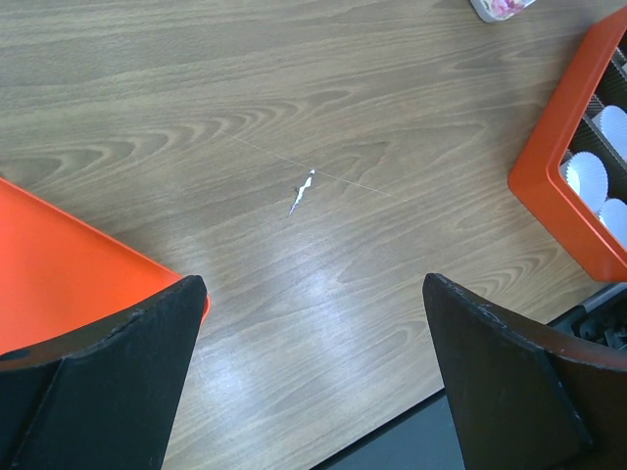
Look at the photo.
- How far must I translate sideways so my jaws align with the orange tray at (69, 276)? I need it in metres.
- 0.172 metres left or so.
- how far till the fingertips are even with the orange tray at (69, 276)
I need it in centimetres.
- Around 6.8 centimetres forward.
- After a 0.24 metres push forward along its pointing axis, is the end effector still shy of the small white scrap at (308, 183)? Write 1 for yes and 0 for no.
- 0
